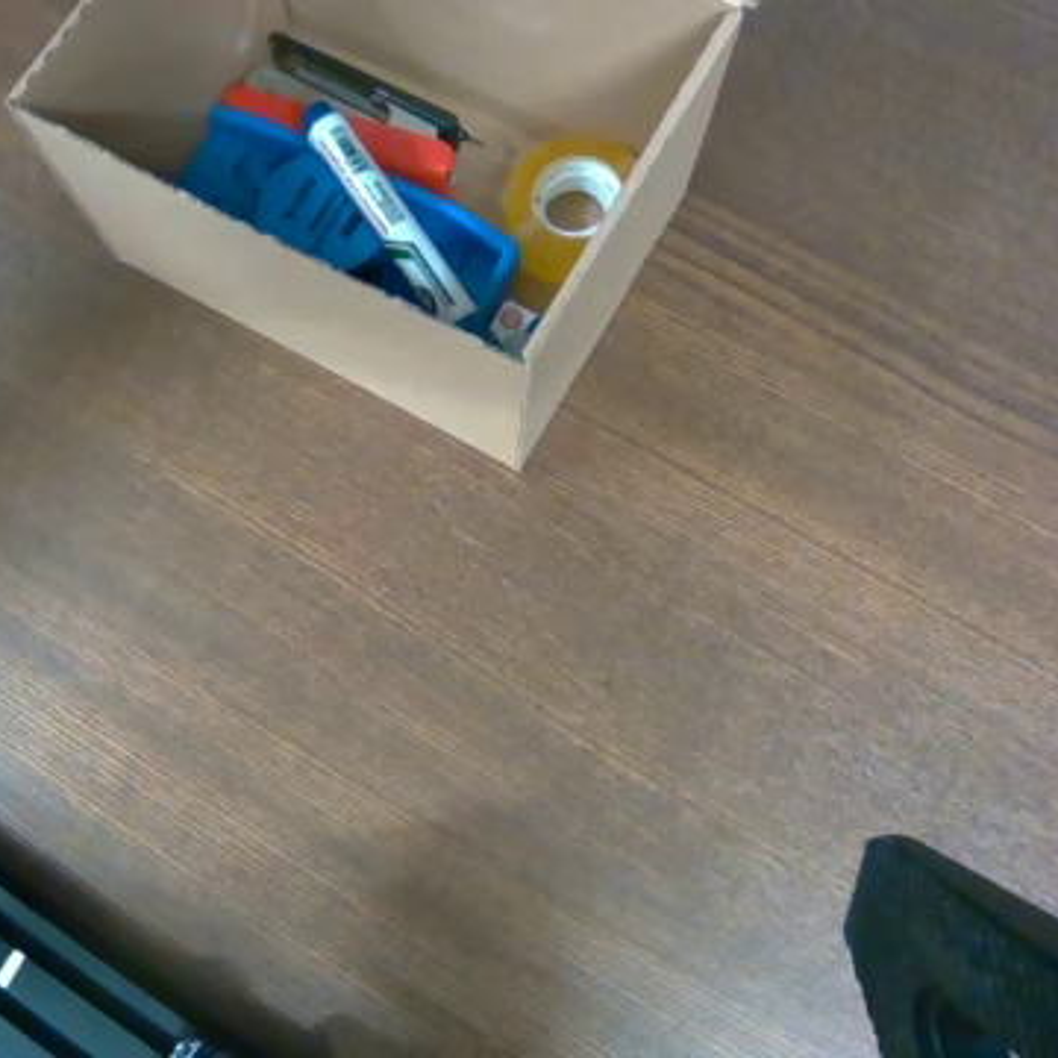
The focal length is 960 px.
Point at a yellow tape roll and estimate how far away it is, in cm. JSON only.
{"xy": [568, 174], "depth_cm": 37.4}
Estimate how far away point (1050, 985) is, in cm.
6.7
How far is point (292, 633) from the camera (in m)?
0.357
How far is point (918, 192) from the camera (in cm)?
37.5
